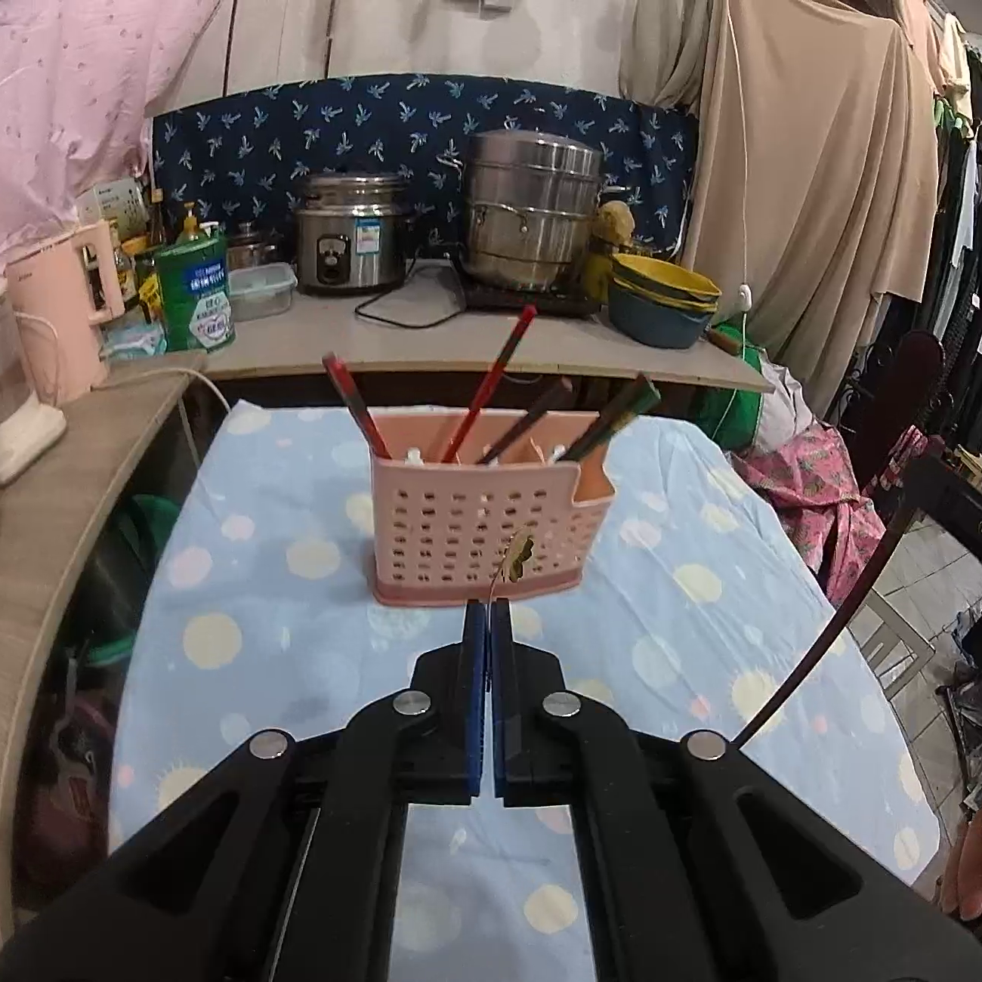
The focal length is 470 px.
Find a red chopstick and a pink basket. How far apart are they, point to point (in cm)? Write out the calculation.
Red chopstick: at (337, 369), depth ~ 21.7 cm
Pink basket: at (446, 523), depth ~ 31.9 cm
Difference in the image plane ~ 9.4 cm
Depth difference = 31.9 - 21.7 = 10.2 cm
Total distance = sqrt(difference in the image plane**2 + depth difference**2) = sqrt(9.4**2 + 10.2**2) = 13.9 cm
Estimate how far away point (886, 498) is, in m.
0.878
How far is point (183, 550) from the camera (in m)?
0.368
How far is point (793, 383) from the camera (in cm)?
105.0
